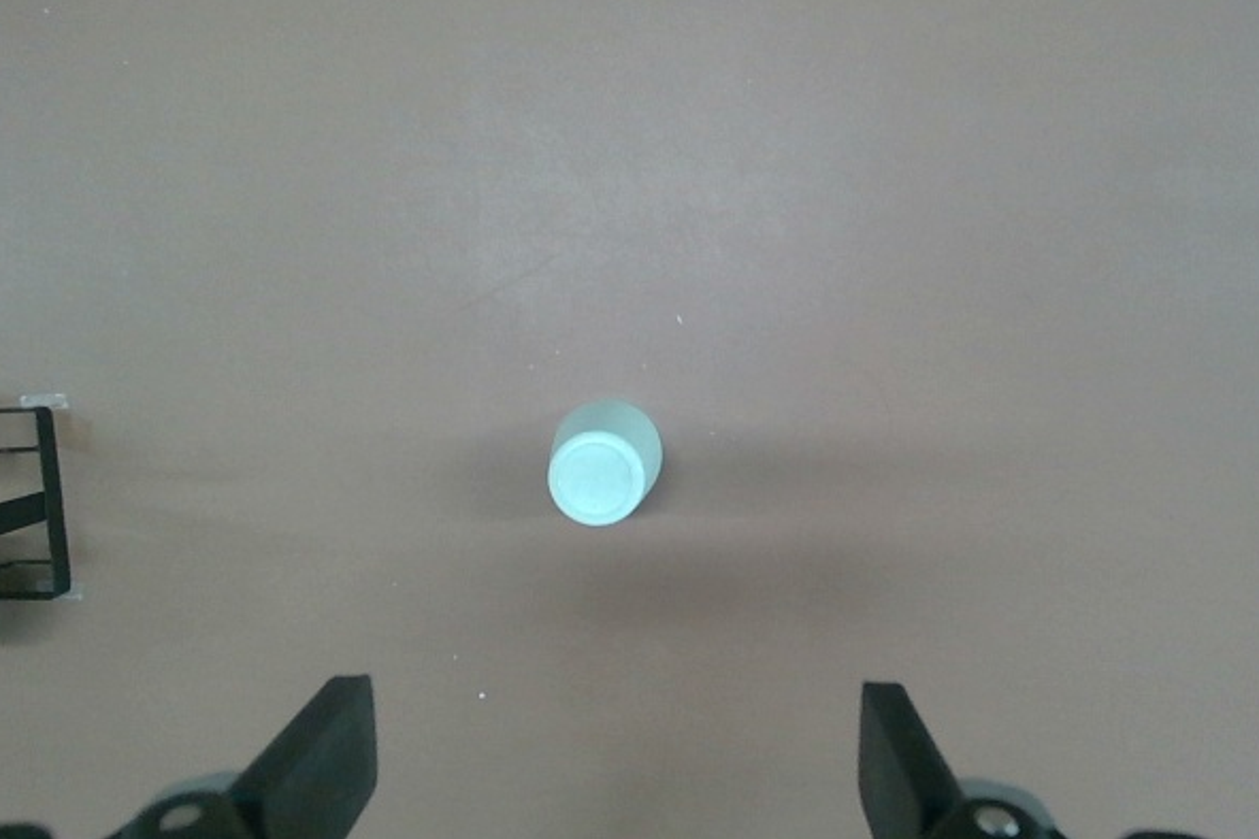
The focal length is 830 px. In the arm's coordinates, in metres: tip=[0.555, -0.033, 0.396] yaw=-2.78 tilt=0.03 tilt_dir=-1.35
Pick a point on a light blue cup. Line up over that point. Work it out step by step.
Light blue cup: at (606, 446)
Where the gripper would land: (656, 445)
Gap right in the image ≈ -0.028 m
Gap up in the image ≈ 0.008 m
Image right, in the arm's axes = (cos(yaw), sin(yaw)) = (cos(-2.78), sin(-2.78)) = (-0.935, -0.354)
Image up, in the arm's axes = (-sin(yaw), cos(yaw)) = (0.354, -0.935)
Move = gap right × image right + gap up × image up = -0.028 × (-0.935, -0.354) + 0.008 × (0.354, -0.935) = (0.029, 0.002) m
Target = tip + move = (0.555, -0.033) + (0.029, 0.002) = (0.584, -0.031) m
Length of the move = √(0.029² + 0.002²) = 0.029 m
Lined up before the move (within 0.02 m)? 0.029 ≥ 0.02, so no
